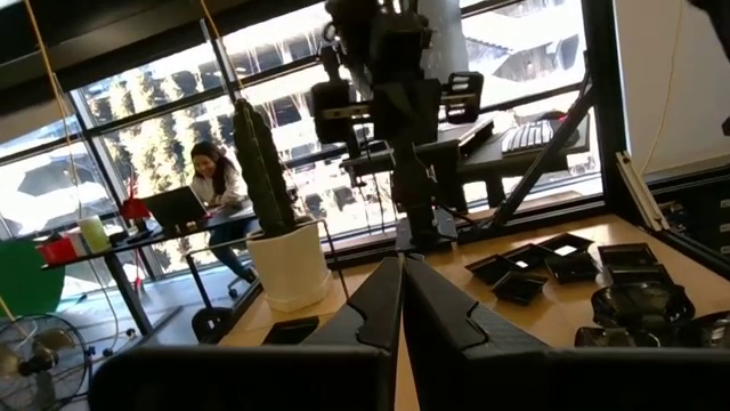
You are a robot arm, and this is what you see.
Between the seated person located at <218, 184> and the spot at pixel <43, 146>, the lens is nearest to the seated person located at <218, 184>.
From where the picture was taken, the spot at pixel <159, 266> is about 11.9 ft away.
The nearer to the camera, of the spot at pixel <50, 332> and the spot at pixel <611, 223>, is the spot at pixel <611, 223>.
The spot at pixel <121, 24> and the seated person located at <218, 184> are 5.6 ft apart.
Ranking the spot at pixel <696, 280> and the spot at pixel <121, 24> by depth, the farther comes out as the spot at pixel <121, 24>.
